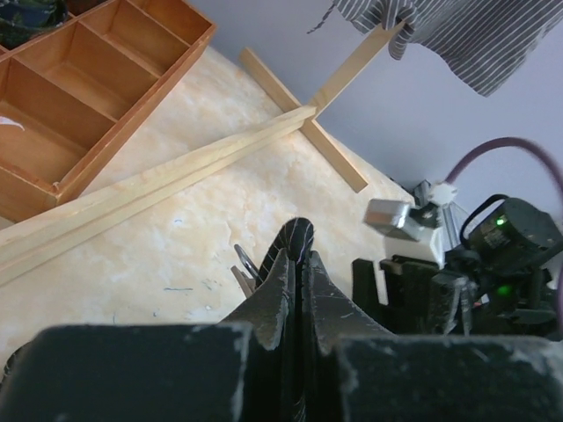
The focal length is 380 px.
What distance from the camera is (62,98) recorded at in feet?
0.969

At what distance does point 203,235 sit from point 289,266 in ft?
0.797

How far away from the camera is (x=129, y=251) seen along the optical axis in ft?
0.993

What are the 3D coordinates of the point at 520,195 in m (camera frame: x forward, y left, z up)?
(0.736, -0.480, 0.031)

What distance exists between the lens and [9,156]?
0.284 metres

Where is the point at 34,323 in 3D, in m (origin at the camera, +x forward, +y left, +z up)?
(0.240, 0.152, -0.070)

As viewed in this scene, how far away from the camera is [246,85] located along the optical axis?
54.4cm

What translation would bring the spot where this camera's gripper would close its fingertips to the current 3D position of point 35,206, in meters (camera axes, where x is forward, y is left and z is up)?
(0.099, 0.164, 0.022)

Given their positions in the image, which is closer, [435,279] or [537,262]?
[435,279]

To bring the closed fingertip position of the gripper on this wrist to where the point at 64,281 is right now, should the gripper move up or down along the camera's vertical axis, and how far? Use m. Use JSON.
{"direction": "down", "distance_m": 0.029}

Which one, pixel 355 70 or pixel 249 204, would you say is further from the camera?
pixel 355 70

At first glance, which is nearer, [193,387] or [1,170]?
[193,387]

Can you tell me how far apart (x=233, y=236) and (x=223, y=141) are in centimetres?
9.4

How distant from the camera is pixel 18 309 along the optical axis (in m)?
0.239

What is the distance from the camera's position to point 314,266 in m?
0.122

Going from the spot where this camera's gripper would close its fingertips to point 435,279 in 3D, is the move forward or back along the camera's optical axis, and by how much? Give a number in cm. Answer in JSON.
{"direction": "forward", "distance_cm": 15.2}

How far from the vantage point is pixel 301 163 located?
1.701 ft

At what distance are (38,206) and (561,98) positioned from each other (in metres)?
0.736

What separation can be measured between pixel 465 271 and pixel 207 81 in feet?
1.244

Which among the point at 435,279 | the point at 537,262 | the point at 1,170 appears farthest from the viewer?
the point at 537,262

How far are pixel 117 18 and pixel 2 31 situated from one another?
0.506ft

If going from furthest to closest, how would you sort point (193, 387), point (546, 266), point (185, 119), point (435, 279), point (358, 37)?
point (358, 37)
point (185, 119)
point (546, 266)
point (435, 279)
point (193, 387)

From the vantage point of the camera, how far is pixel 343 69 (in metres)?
0.501

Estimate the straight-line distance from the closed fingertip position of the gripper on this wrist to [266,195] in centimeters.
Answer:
29.2

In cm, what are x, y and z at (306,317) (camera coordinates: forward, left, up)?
(8.4, -0.6, -2.4)

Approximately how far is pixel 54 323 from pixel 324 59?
537 mm

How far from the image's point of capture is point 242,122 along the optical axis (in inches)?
19.24
